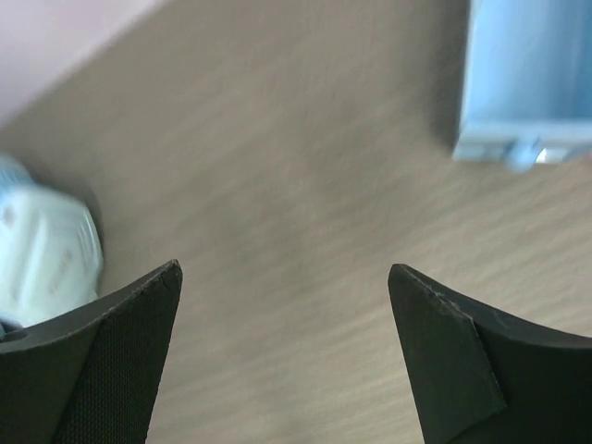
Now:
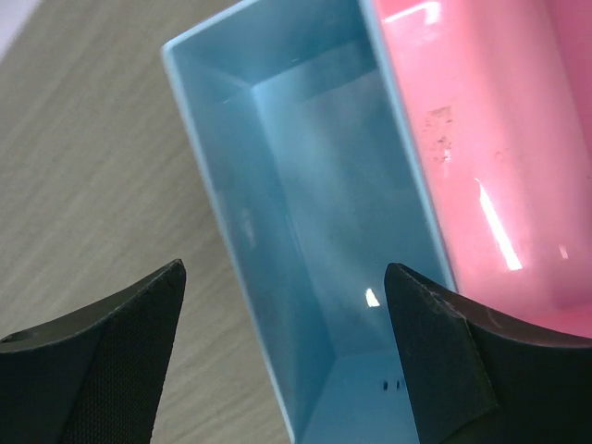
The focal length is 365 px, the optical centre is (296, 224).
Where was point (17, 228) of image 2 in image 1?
[211, 81]
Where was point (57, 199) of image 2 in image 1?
[260, 62]
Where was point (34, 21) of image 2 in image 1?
out of view
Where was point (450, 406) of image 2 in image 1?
on the gripper
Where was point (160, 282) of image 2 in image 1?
on the gripper
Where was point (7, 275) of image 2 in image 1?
[189, 119]
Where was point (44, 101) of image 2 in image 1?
out of view
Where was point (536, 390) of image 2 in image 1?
on the gripper
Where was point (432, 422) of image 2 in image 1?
on the gripper
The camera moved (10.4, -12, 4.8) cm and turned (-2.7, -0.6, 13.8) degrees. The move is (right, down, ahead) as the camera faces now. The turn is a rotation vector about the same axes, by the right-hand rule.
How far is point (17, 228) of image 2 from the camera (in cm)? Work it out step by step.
Match in image 1: (211, 81)
Lens distortion: small
With the camera's turn undone = (211, 81) rotated by (2.7, 0.6, -13.8) degrees = (179, 86)
Shift in x = 179 - 17 = 162 px
Pixels from centre = 179 - 296 = -117 px
Depth = (focal length * move right - pixels from centre * move ahead) / shift = (365 * 10.4 - (-117) * 4.8) / 162 = (3796 - (-561.6)) / 162 = 4357.6 / 162 = 26.9 cm
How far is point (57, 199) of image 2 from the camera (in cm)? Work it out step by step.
Match in image 1: (260, 62)
Lens distortion: small
With the camera's turn undone = (260, 62) rotated by (2.7, 0.6, -13.8) degrees = (223, 55)
Shift in x = 223 - 57 = 166 px
Pixels from centre = 223 - 296 = -73 px
Depth = (focal length * move right - pixels from centre * move ahead) / shift = (365 * 10.4 - (-73) * 4.8) / 166 = (3796 - (-350.4)) / 166 = 4146.4 / 166 = 25.0 cm
